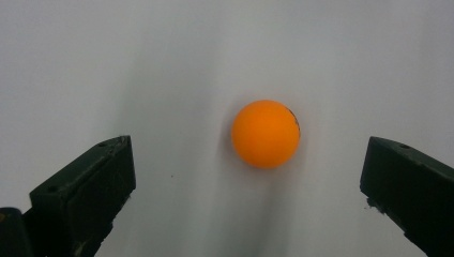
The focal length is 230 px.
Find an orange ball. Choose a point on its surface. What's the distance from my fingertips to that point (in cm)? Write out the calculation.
Where the fingertips would meet: at (246, 144), depth: about 11.4 cm
Orange ball: at (266, 127), depth: about 12.6 cm
Ahead = object depth - fingertip depth = 12.6 - 11.4 = 1.2 cm
Right of the fingertips: about 1.2 cm
Down from the fingertips: about -0.8 cm
Distance = sqrt(ahead^2 + right^2 + down^2) = sqrt(1.2^2 + 1.2^2 + (-0.8)^2) = 1.9 cm
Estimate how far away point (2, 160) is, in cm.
18.9
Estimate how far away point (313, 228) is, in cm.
14.9
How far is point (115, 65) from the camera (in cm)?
19.1
